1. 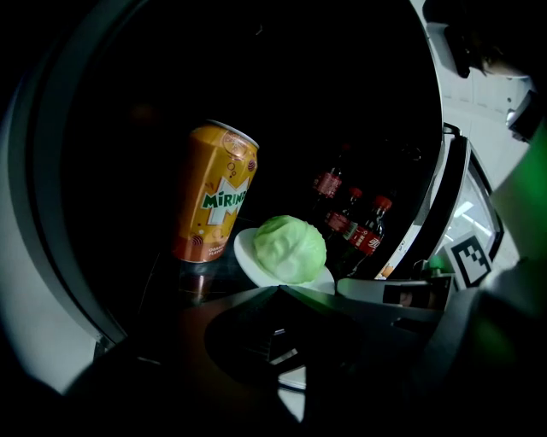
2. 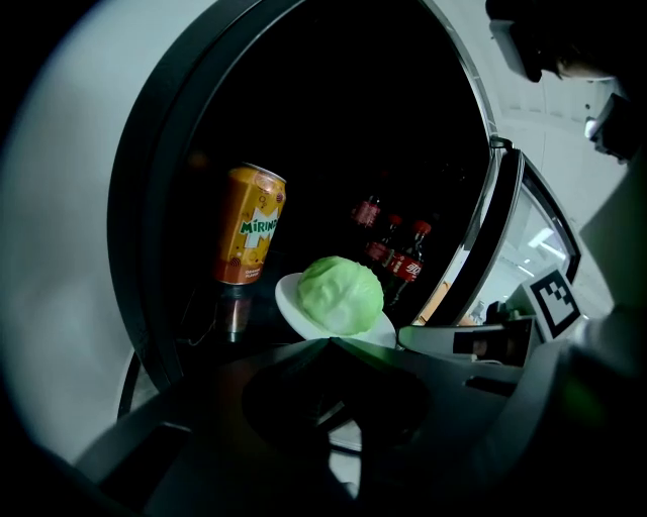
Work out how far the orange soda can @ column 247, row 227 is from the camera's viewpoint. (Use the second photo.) The orange soda can @ column 247, row 227 appears at a camera distance of 11.1 centimeters.
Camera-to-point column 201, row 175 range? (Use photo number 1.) Seen from the camera, point column 201, row 175 lies at a depth of 9.6 centimeters.
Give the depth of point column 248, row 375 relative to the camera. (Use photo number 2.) Point column 248, row 375 sits 4.7 centimeters from the camera.
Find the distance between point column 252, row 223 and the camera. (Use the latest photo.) Relative to the camera, point column 252, row 223 sits at a depth of 11.2 centimeters.
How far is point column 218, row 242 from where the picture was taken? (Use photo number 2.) Judging by eye, point column 218, row 242 is 11.2 centimeters from the camera.
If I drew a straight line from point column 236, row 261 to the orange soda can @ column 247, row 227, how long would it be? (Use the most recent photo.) The estimated distance from the orange soda can @ column 247, row 227 to point column 236, row 261 is 3.1 centimeters.
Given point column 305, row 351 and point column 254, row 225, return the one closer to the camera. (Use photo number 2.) Of the two, point column 305, row 351 and point column 254, row 225, the one nearest the camera is point column 305, row 351.
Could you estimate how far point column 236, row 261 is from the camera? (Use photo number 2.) The range from the camera to point column 236, row 261 is 11.8 centimeters.
